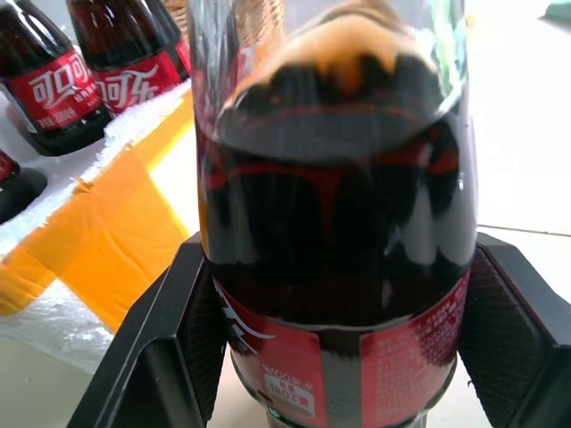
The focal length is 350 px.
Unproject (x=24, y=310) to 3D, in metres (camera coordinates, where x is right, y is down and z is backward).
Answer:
(-0.077, 0.029, -0.103)

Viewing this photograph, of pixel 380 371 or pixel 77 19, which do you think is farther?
pixel 77 19

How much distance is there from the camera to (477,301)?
6.8cm

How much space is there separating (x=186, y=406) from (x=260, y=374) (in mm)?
14

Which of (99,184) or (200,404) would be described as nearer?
(200,404)

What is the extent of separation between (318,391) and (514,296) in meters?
0.038

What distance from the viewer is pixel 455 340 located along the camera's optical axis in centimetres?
6.6

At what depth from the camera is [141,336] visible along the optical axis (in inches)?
2.25

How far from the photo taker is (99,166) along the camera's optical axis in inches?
4.37

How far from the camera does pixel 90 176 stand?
108 mm

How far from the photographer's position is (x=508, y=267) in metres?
0.065

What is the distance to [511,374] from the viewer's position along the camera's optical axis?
2.37 inches

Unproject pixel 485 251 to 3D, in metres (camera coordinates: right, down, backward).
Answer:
(0.041, 0.008, -0.069)

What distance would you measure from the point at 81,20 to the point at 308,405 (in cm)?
17.1

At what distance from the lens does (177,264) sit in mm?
71

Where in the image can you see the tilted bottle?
(335, 223)

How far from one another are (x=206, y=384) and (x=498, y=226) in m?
0.178

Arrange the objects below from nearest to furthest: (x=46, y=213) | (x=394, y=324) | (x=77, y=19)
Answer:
1. (x=394, y=324)
2. (x=46, y=213)
3. (x=77, y=19)
